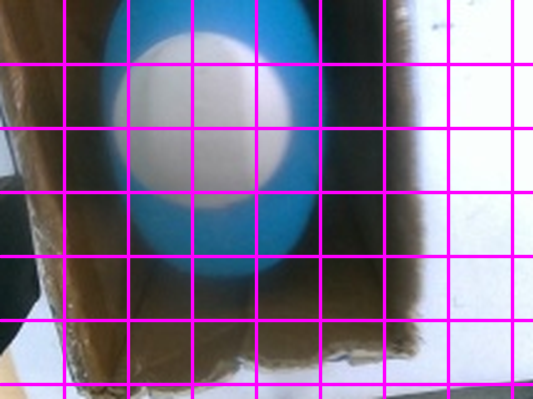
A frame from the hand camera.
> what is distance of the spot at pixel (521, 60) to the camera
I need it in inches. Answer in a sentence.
It's about 11.1in away.
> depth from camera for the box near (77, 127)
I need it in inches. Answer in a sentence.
It's about 6.5in away.
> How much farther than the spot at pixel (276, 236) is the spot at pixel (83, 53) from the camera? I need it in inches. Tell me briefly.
by 1.4in
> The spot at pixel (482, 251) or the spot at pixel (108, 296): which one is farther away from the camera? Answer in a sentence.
The spot at pixel (482, 251) is more distant.
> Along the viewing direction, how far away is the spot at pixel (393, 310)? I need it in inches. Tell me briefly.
Estimated at 5.9in.
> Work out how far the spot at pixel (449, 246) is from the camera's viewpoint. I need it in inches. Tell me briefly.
Maybe 12.4in.
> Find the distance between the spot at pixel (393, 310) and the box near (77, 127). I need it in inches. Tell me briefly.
Roughly 4.3in in a straight line.
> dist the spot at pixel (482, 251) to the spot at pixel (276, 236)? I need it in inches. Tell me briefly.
Close to 8.4in.
